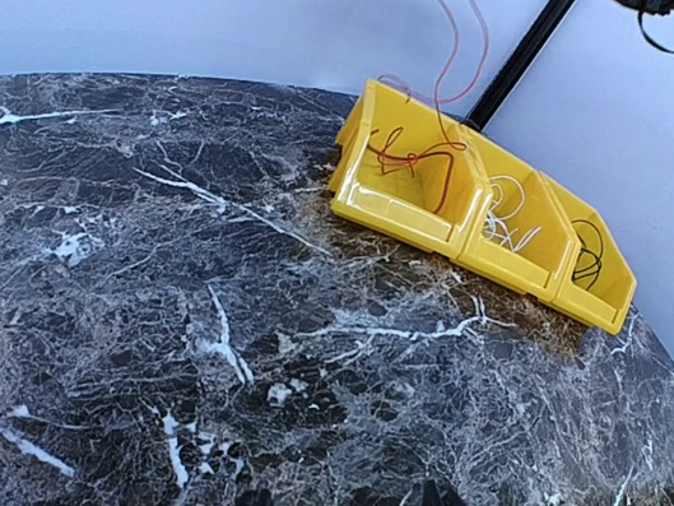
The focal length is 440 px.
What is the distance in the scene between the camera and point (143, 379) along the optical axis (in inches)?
8.29

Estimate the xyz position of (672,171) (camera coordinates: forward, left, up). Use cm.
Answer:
(57.1, -55.5, 14.3)

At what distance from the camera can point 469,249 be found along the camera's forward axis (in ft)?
1.209

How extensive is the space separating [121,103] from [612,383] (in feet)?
1.916

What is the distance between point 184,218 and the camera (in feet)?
0.990

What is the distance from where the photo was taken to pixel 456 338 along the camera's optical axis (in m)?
0.341

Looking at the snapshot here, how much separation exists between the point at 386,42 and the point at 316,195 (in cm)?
34.7

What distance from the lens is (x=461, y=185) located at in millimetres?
386

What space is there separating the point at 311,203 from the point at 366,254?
0.066 metres

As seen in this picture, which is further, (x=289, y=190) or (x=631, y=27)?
(x=631, y=27)

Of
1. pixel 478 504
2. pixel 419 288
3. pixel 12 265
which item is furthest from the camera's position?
pixel 419 288

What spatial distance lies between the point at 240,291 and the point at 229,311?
0.74 inches

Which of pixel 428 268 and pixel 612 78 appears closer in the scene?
pixel 428 268

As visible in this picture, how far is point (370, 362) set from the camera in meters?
0.287

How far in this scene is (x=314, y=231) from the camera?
355 millimetres

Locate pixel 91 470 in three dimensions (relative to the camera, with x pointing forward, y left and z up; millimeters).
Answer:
(165, 116, -101)

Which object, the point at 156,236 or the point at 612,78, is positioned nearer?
the point at 156,236

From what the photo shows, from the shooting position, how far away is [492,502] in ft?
0.802

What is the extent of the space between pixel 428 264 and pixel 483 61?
53.6cm

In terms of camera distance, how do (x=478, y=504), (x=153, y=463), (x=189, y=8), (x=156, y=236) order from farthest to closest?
(x=189, y=8) → (x=156, y=236) → (x=478, y=504) → (x=153, y=463)

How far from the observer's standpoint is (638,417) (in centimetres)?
38.5

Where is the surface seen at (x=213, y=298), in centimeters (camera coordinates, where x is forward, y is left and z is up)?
(26.7, 7.8, -2.8)

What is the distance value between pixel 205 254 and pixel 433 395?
0.610 ft
